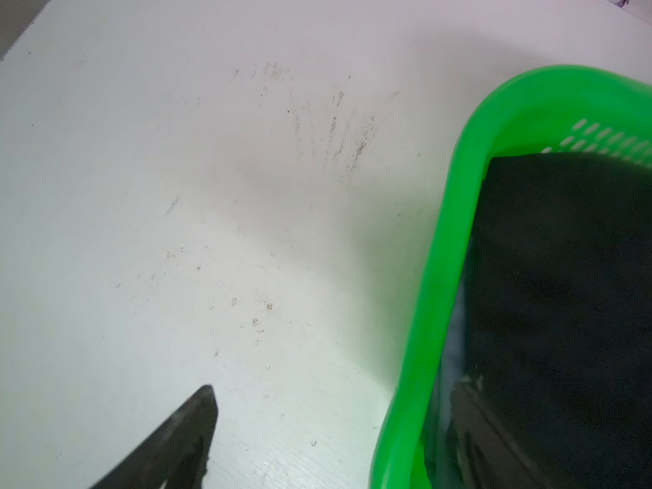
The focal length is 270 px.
The planar move that aligns the end effector with the green basket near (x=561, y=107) is 12.1 centimetres to the right and 8.1 centimetres up.
In the pointing direction, the distance still to close between the jaws and the green basket is 10.0 centimetres.
